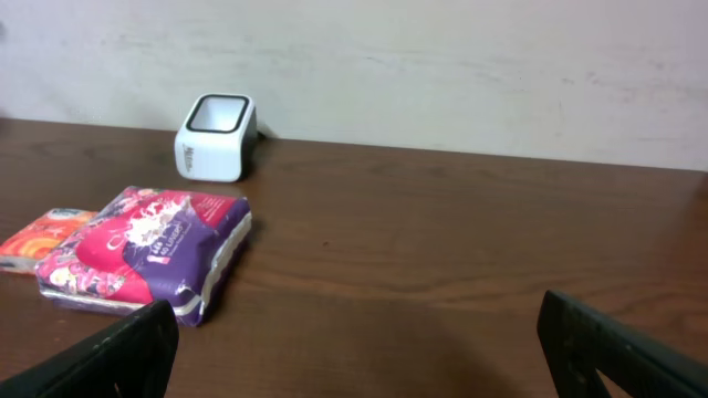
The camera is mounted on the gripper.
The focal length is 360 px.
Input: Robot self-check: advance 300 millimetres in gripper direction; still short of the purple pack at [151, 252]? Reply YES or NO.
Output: NO.
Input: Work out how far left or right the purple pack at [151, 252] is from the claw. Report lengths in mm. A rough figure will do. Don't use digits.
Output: Left: one hundred fifty-six millimetres.
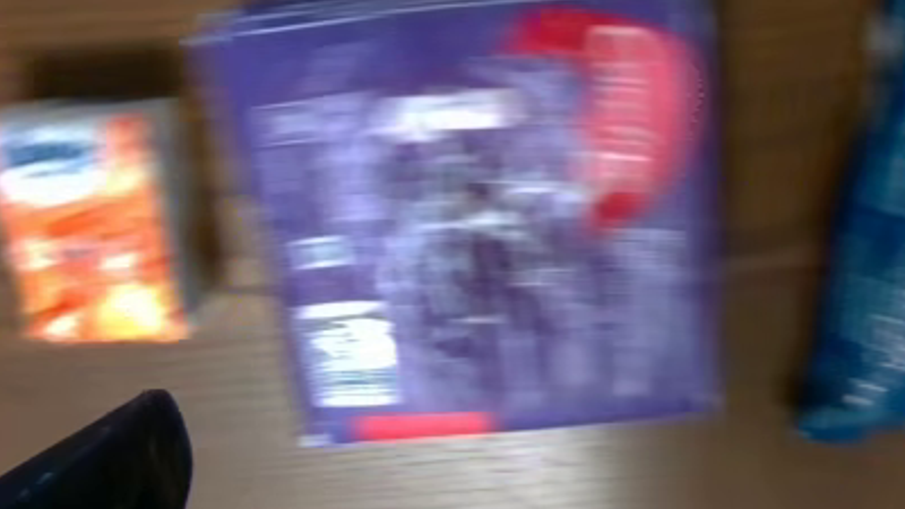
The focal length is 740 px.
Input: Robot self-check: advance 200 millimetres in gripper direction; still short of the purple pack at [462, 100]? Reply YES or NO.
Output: NO.
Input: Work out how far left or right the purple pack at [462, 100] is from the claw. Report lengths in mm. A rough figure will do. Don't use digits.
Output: Left: eighteen millimetres.
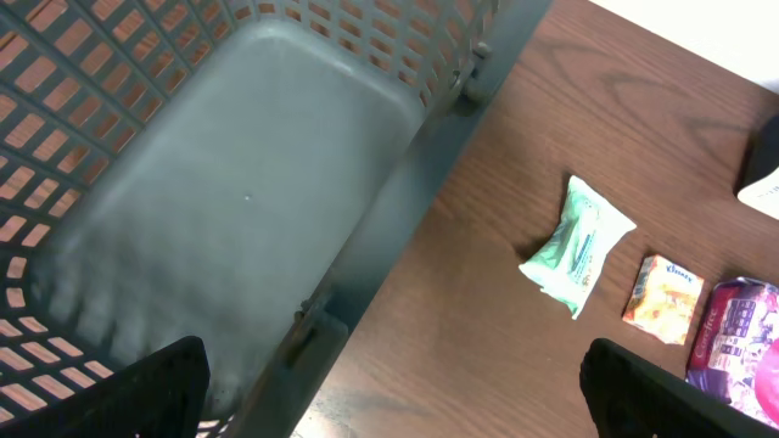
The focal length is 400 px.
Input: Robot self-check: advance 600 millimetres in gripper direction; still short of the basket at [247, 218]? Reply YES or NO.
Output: NO.
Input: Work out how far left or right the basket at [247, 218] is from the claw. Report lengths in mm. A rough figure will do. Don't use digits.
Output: Left: one hundred thirty-eight millimetres.
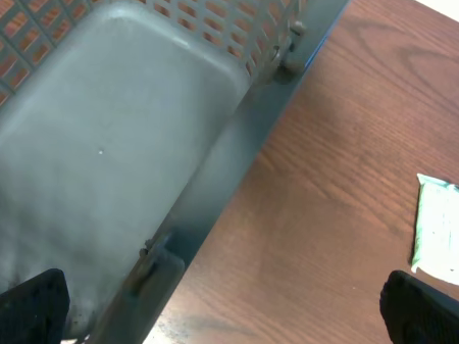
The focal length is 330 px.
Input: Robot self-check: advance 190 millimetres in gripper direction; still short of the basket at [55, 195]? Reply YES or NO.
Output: YES.
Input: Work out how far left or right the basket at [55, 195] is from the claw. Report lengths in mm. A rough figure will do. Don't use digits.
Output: Left: one hundred ninety-six millimetres.
